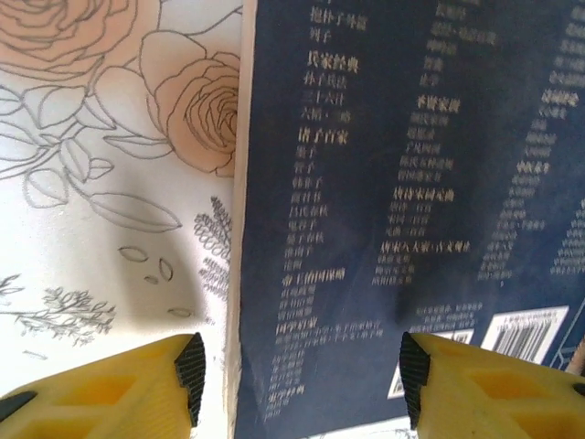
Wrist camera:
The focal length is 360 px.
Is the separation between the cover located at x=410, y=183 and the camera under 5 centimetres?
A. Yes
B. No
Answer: B. No
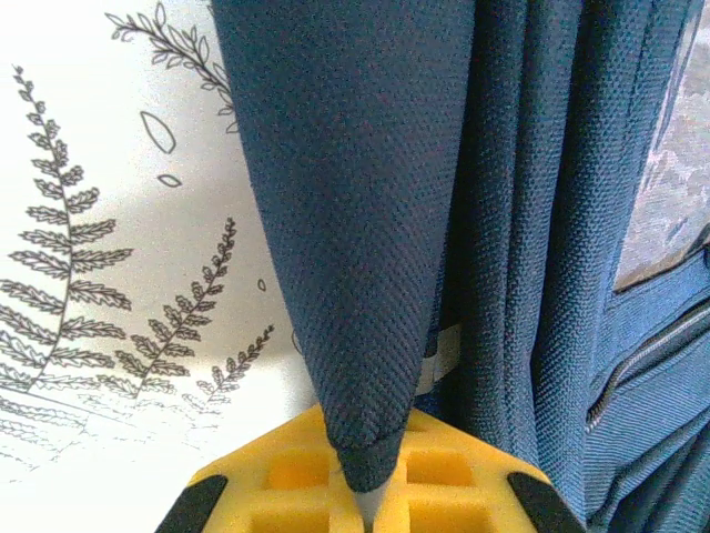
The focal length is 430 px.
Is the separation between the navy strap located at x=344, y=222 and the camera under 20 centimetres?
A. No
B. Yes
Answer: B. Yes
